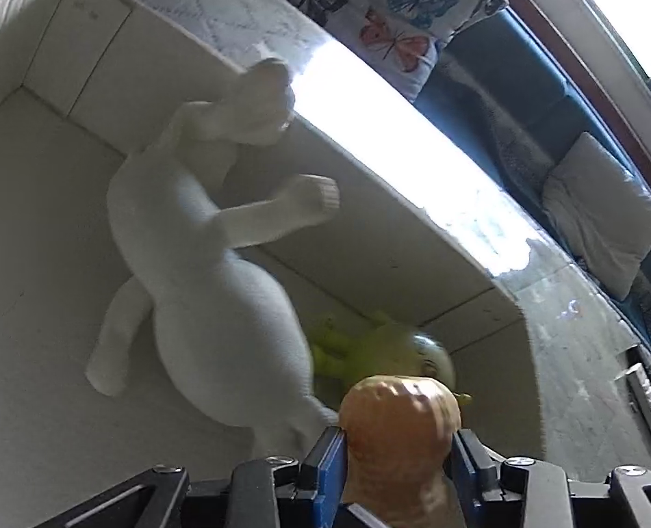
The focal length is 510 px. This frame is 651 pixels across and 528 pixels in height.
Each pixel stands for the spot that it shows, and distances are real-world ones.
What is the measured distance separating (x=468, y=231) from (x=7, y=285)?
0.364 m

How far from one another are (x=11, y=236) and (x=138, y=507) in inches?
5.06

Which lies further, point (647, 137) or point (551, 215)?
point (647, 137)

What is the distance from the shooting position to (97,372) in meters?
0.159

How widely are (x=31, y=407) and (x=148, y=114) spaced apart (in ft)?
0.416

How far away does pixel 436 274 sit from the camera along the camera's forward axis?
0.810 feet

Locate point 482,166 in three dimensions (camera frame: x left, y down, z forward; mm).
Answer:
(-487, -316, 1541)

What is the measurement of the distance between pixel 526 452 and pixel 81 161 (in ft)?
0.780

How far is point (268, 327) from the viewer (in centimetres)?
16.8

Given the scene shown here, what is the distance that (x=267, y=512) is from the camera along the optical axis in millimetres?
80

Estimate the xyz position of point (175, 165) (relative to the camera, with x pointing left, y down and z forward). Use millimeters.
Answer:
(54, -35, 173)

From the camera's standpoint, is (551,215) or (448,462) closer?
(448,462)

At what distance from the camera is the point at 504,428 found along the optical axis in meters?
0.227

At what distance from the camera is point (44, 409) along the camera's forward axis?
14.2 centimetres

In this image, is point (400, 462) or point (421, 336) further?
point (421, 336)

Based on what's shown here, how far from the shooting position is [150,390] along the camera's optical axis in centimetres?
17.1

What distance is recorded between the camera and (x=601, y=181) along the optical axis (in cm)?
174.7
